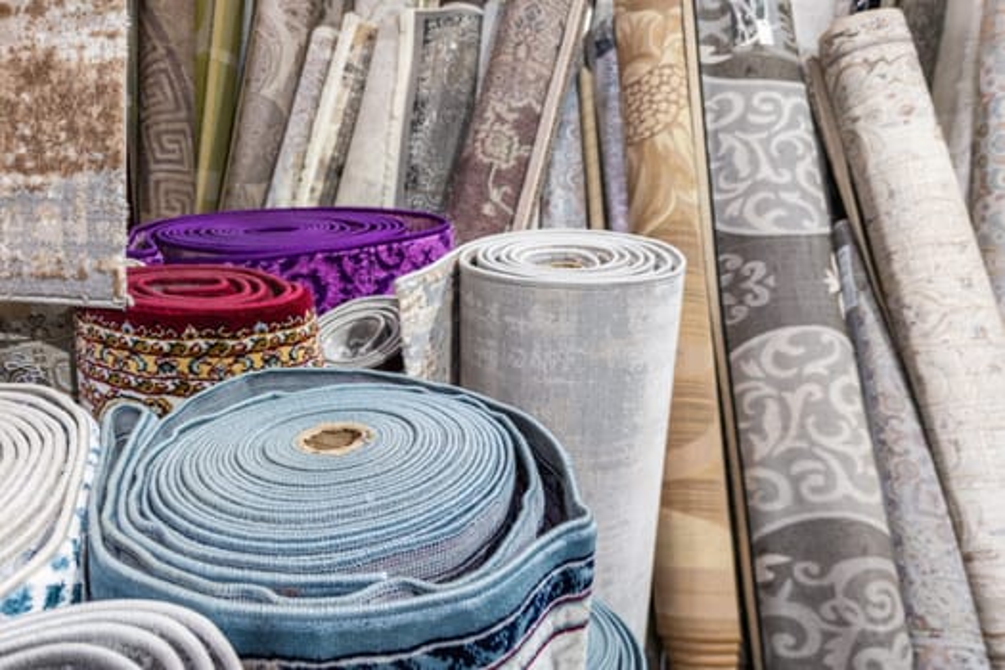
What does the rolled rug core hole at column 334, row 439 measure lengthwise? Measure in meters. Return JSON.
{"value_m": 0.07}
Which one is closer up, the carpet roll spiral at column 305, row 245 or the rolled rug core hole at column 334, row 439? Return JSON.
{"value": "rolled rug core hole"}
